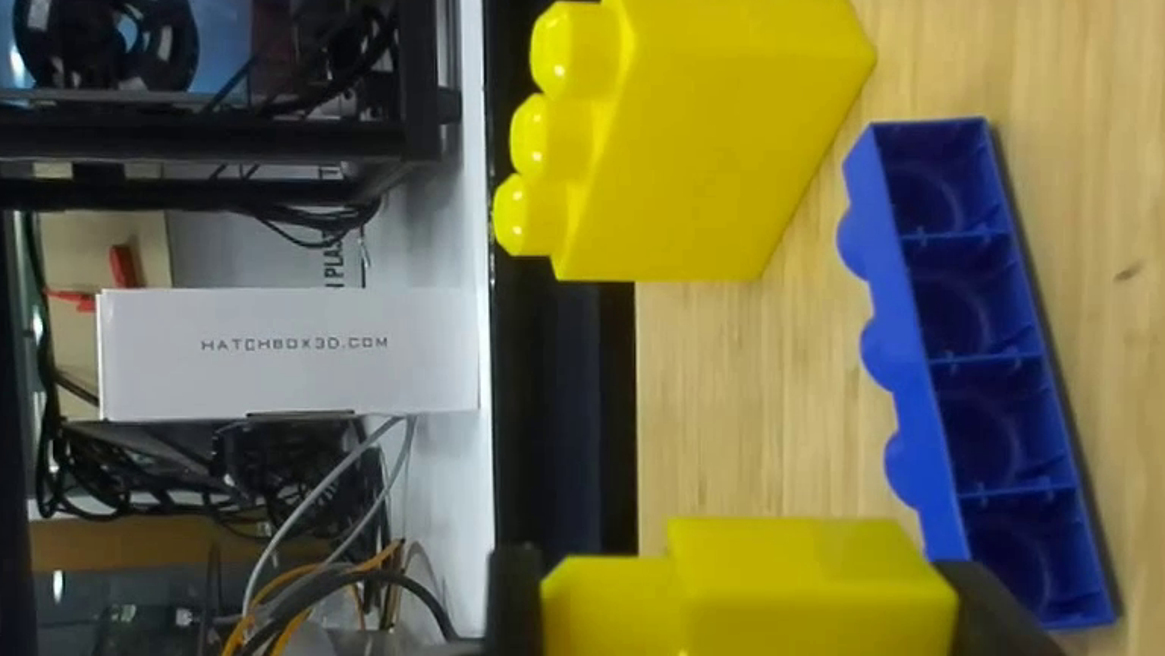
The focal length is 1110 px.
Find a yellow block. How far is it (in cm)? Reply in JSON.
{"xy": [698, 76], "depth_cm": 32.8}
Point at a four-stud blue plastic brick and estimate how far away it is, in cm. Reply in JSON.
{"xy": [980, 456], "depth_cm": 26.9}
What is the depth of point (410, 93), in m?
0.69
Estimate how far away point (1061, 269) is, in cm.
27.0
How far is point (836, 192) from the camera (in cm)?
36.3
